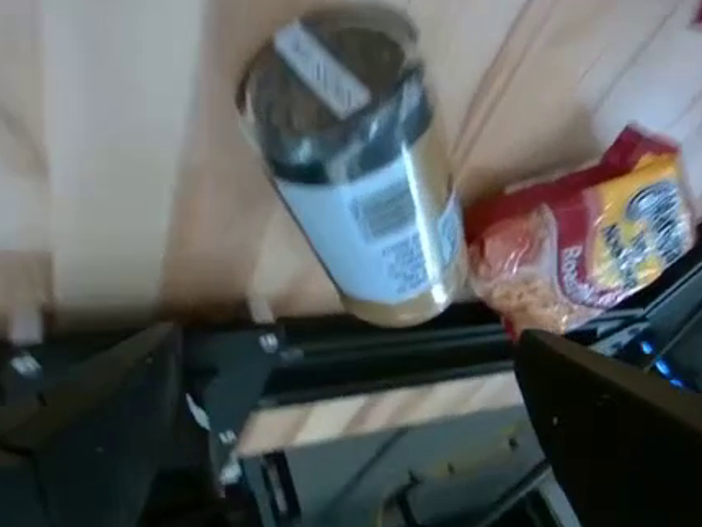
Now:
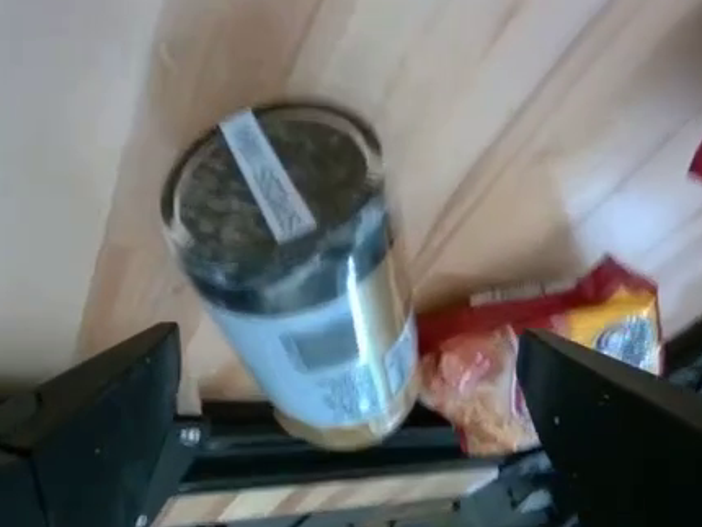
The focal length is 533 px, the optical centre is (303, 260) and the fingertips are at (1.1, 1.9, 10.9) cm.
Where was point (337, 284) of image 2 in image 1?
[392, 147]
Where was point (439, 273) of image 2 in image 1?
[474, 167]
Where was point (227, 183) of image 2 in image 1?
[288, 79]
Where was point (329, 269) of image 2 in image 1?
[383, 135]
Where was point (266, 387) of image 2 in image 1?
[339, 270]
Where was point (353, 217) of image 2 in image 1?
[399, 90]
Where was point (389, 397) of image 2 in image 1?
[443, 268]
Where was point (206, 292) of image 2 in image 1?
[281, 174]
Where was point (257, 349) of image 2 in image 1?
[329, 222]
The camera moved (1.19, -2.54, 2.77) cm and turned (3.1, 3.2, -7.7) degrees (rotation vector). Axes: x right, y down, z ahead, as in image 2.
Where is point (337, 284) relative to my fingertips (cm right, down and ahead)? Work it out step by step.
Same point in image 1: (392, 147)
Lens distortion: small
Without the rotation = (392, 147) rotated by (-3.1, -3.2, 7.7) degrees = (373, 188)
Shift in y = 188 - 284 = -96 px
Pixels from centre = 188 - 260 = -72 px
Depth = (focal length * move down - pixels from centre * move ahead) / shift = (533 * (-2.54) - (-72) * 2.77) / (-96) = (-1353.82 - (-199.44)) / (-96) = -1154.38 / (-96) = 12.0 cm
Right of the camera = (x - centre x) * depth / focal length = (337 - 303) * 12.0 / 533 = 0.8 cm
Down from the camera = (y - centre y) * depth / focal length = (284 - 260) * 12.0 / 533 = 0.5 cm
Offset = (right, down, depth) - fingertips = (0.8, 0.5, 12.0) - (1.1, 1.9, 10.9) = (-0.3, -1.4, 1.1) cm
Between the fingers? maybe
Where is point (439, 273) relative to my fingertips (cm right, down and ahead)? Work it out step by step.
Same point in image 1: (474, 167)
Lens distortion: small
Without the rotation = (474, 167) rotated by (-3.1, -3.2, 7.7) degrees = (449, 219)
Shift in y = 219 - 273 = -54 px
Pixels from centre = 219 - 260 = -41 px
Depth = (focal length * move down - pixels from centre * move ahead) / shift = (533 * (-2.54) - (-41) * 2.77) / (-54) = (-1353.82 - (-113.57)) / (-54) = -1240.25 / (-54) = 23.0 cm
Right of the camera = (x - centre x) * depth / focal length = (439 - 303) * 23.0 / 533 = 5.9 cm
Down from the camera = (y - centre y) * depth / focal length = (273 - 260) * 23.0 / 533 = 0.6 cm
Offset = (right, down, depth) - fingertips = (5.9, 0.6, 23.0) - (1.1, 1.9, 10.9) = (4.8, -1.3, 12.1) cm
Between the fingers? no
